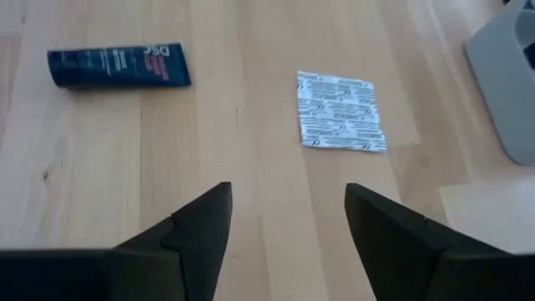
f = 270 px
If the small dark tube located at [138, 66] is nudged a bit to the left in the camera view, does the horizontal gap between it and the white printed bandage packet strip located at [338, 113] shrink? no
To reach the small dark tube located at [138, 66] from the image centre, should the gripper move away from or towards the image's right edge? away from
